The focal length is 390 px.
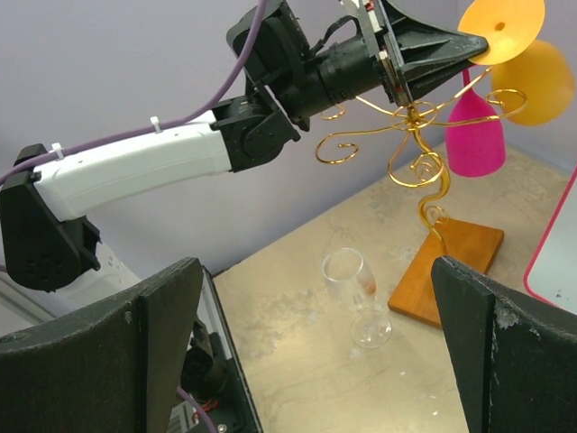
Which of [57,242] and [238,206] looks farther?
[238,206]

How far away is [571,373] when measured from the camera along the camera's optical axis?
0.063m

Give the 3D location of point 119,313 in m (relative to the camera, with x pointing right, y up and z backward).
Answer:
(-0.039, -0.022, -0.093)

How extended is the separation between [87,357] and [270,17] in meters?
0.342

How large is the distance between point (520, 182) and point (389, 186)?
266 mm

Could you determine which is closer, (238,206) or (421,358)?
(421,358)

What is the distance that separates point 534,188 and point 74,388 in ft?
2.693

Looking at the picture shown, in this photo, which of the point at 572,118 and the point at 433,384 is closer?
the point at 433,384

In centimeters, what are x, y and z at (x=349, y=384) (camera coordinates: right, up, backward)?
(9.4, -25.8, -59.0)

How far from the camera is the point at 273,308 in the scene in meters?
0.755

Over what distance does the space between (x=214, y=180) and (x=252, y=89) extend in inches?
16.35

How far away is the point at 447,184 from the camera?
506 mm

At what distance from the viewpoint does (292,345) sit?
26.70 inches

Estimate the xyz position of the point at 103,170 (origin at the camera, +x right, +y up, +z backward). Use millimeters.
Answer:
(-178, 45, -393)

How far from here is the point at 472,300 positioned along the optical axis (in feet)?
0.351

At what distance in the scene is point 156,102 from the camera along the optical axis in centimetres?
69.2

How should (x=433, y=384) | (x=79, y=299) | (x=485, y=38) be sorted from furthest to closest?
1. (x=433, y=384)
2. (x=79, y=299)
3. (x=485, y=38)

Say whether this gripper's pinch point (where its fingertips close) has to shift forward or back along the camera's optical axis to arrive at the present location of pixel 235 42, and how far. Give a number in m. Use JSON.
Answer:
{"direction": "forward", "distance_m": 0.224}

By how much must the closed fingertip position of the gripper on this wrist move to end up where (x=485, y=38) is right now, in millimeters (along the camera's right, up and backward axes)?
(169, 180, -194)

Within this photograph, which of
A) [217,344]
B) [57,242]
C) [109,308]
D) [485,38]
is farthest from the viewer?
[217,344]

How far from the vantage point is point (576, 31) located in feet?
1.858

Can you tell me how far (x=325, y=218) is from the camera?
877 mm

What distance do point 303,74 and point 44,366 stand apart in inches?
14.39

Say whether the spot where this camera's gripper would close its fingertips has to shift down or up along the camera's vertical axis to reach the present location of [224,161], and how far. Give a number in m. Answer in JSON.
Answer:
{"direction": "up", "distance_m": 0.074}

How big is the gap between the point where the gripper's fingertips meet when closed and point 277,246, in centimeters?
72.9

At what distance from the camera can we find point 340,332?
66.0 cm

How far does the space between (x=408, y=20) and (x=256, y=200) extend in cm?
54.6
